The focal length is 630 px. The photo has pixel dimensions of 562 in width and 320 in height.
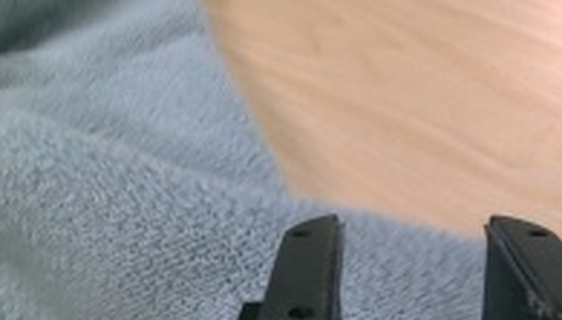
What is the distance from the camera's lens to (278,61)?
0.289m

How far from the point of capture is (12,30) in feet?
1.014

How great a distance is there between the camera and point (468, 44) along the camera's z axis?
25.4 centimetres

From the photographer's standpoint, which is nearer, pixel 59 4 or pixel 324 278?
pixel 324 278

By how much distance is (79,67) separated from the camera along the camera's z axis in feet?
0.943

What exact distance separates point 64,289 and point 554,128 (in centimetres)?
16.2

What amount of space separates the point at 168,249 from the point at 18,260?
0.044 m

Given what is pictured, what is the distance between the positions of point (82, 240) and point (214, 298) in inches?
1.71

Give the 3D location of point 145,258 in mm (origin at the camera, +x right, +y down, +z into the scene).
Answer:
(-38, 28, 181)

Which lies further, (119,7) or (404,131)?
(119,7)

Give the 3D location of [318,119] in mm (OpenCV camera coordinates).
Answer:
(15, -16, 250)

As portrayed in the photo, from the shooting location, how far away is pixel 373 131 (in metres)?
0.234

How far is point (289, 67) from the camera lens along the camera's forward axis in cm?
28.2

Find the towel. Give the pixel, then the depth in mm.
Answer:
(38, 232), 189 mm

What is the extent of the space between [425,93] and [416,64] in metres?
0.020

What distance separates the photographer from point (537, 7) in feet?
0.843

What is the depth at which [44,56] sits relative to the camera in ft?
0.983

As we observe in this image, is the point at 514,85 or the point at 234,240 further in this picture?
the point at 514,85
